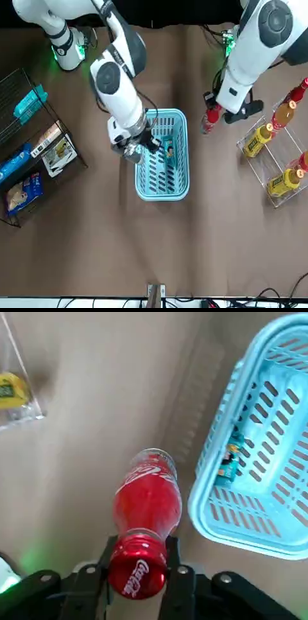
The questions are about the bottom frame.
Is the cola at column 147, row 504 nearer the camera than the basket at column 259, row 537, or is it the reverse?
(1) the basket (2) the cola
(2) the cola
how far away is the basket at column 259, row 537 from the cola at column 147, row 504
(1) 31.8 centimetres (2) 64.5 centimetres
(1) 31.8 centimetres
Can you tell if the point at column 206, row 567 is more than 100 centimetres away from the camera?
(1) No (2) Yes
(1) No
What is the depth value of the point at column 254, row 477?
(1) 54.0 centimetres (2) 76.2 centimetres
(1) 54.0 centimetres
